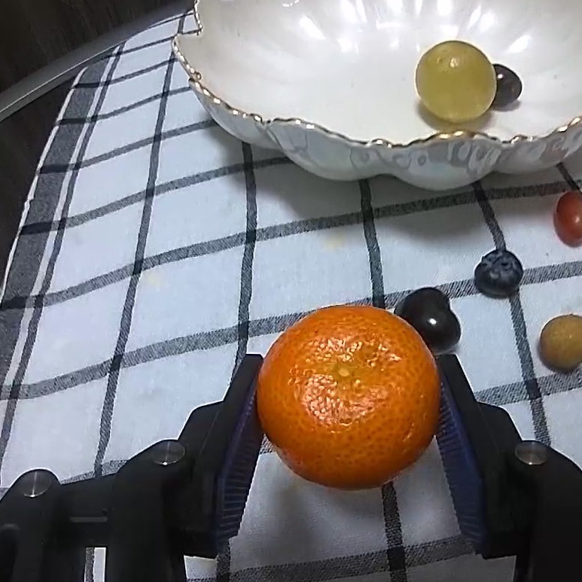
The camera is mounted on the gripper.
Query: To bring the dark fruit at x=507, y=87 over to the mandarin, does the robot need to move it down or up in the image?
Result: down
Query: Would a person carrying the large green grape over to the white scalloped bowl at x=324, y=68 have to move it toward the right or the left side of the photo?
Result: left
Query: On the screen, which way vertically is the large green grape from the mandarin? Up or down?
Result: up
